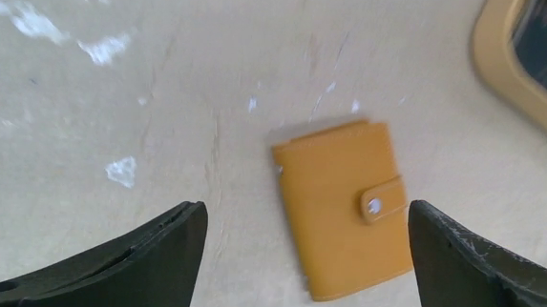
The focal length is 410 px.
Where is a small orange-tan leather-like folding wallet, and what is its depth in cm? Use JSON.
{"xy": [342, 208], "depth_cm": 26.0}
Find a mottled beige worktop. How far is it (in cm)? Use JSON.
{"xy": [156, 52], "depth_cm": 24.0}
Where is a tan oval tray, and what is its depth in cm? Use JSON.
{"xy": [490, 34], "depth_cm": 29.2}
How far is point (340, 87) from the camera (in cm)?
28.0
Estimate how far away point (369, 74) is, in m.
0.29
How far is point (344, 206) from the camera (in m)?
0.26
